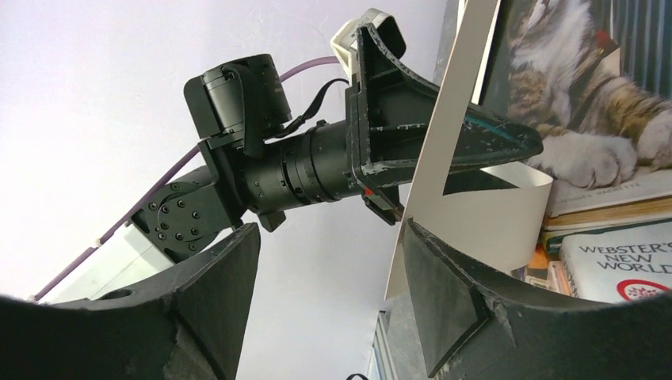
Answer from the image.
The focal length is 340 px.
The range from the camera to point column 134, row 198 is 64.5 centimeters.
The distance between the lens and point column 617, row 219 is 16.5 centimeters.
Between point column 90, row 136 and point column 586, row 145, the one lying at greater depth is point column 90, row 136.
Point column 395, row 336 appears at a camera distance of 53.9 centimeters.
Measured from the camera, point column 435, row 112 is 13.6 centimeters away.
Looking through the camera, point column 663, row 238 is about 14.2 centimeters away.
